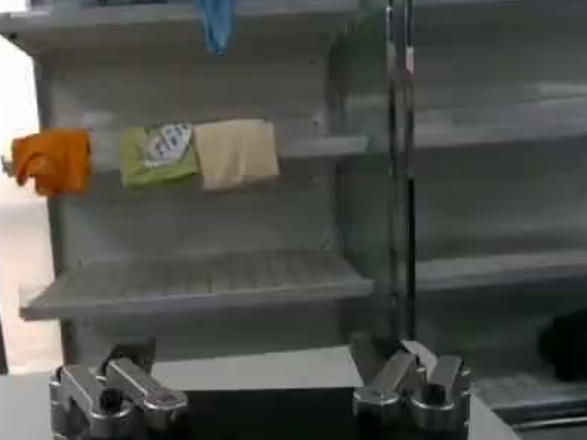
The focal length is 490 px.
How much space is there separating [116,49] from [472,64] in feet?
3.672

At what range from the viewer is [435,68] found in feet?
5.374

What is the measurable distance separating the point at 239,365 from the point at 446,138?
84.4cm

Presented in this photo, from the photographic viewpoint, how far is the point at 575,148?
5.632 ft

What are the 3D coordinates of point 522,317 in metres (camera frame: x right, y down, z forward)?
(0.763, 0.331, 1.712)

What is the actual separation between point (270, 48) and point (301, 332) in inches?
35.99

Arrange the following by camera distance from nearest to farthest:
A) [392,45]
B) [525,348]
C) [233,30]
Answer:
[392,45]
[233,30]
[525,348]

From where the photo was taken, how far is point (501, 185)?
5.588ft

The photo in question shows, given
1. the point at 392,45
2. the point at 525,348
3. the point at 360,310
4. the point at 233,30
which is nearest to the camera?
the point at 392,45

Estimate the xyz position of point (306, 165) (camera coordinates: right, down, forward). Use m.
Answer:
(0.035, -0.173, 1.593)

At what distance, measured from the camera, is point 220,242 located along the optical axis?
62.68 inches

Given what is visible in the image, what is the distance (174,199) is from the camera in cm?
155.1

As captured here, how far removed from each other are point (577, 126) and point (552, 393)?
71.5cm

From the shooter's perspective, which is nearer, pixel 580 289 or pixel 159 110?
pixel 159 110

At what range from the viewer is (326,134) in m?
1.607

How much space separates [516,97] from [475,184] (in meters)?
0.313

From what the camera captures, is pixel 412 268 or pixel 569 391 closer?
pixel 412 268

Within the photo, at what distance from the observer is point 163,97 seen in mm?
1542

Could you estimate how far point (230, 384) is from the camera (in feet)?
2.038

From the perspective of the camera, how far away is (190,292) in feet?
4.051

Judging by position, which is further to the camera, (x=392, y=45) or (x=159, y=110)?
(x=159, y=110)

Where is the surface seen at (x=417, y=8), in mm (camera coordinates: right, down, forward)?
(306, -531, 1293)

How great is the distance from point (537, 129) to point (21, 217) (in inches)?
65.42
